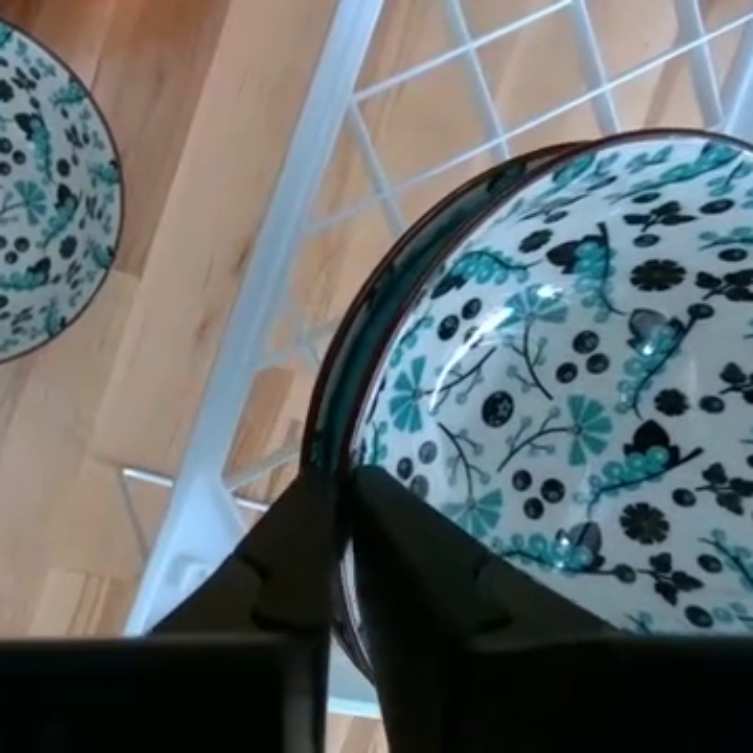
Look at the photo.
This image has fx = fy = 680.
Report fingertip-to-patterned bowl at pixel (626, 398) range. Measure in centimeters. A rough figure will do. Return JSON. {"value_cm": 8}
